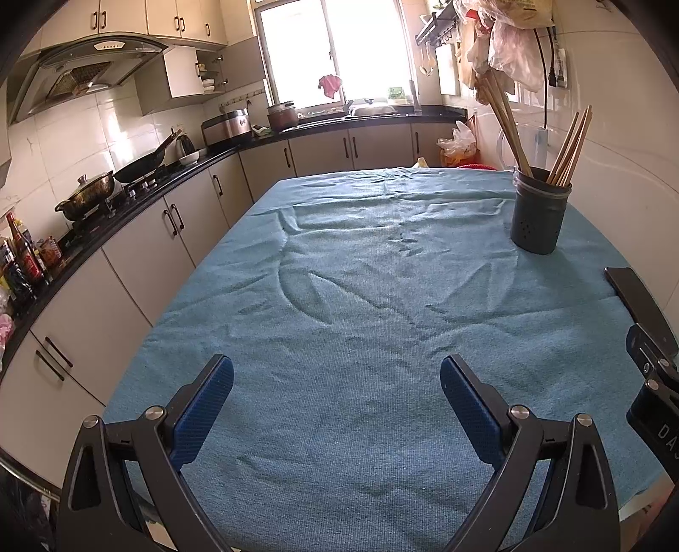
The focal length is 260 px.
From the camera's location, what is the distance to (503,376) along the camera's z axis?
6.51 inches

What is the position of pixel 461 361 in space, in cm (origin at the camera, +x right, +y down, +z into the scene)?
(5.1, 3.2, 9.7)

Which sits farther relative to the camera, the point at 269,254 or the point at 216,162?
the point at 216,162

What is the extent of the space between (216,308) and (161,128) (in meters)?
1.887

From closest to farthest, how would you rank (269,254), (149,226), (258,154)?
(269,254)
(149,226)
(258,154)

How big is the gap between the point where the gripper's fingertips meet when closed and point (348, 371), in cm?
7.7

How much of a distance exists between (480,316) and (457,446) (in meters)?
0.126

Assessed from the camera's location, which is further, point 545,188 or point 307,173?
point 307,173

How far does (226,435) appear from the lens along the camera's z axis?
16.1cm

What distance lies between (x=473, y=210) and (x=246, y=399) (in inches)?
16.37

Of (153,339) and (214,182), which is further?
(214,182)

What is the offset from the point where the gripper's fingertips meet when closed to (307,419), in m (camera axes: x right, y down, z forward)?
(-0.022, 0.063, 0.038)

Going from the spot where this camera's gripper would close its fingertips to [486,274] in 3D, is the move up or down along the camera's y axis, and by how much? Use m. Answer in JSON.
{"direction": "up", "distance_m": 0.044}

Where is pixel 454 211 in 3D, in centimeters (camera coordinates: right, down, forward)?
(19.0, -11.7, 38.4)

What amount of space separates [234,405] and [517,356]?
0.778 ft

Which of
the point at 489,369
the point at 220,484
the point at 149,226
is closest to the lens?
the point at 220,484

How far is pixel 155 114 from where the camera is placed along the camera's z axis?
1.202 metres

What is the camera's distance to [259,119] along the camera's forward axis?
1.760m

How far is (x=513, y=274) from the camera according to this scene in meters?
0.251

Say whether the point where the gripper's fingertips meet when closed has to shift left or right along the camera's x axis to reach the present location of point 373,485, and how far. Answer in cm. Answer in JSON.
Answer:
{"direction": "right", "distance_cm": 2.2}

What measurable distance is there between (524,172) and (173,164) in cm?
178.5

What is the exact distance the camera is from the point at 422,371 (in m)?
0.187

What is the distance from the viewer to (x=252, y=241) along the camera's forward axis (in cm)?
39.6

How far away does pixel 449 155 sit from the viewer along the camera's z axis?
113.0 cm

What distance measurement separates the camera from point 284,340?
0.233m

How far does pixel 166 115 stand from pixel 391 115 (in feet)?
5.219

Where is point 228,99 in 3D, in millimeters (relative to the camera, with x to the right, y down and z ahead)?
(-912, -1528, 1644)
